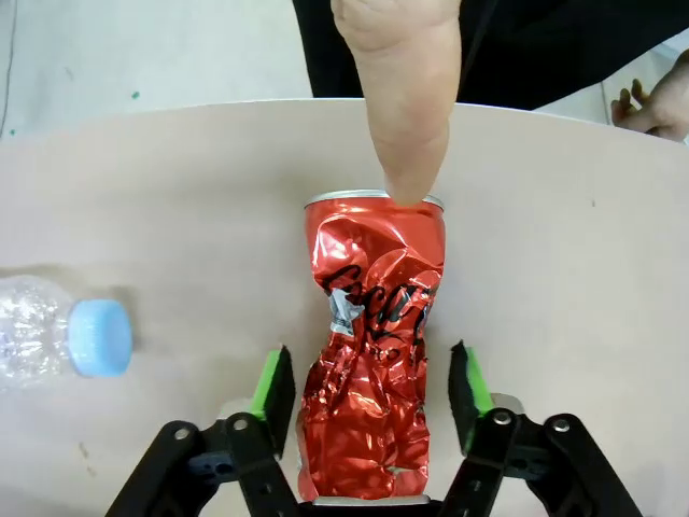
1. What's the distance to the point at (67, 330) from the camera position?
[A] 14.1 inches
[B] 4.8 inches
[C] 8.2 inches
B
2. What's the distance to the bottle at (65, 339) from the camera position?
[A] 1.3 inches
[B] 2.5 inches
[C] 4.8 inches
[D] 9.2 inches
C
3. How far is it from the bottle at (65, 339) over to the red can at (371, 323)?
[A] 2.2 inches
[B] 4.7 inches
B
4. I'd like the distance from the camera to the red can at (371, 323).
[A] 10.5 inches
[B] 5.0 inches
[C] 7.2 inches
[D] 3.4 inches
B
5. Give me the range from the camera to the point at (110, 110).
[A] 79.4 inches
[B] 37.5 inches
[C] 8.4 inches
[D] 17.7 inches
B
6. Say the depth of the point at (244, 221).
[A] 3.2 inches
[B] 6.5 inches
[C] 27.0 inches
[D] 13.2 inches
B
